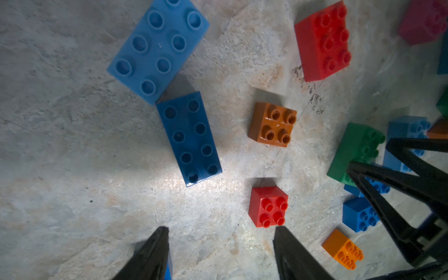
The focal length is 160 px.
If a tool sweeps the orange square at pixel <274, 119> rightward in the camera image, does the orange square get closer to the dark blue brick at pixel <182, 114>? no
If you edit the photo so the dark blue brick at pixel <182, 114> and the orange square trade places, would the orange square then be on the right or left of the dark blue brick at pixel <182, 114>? left
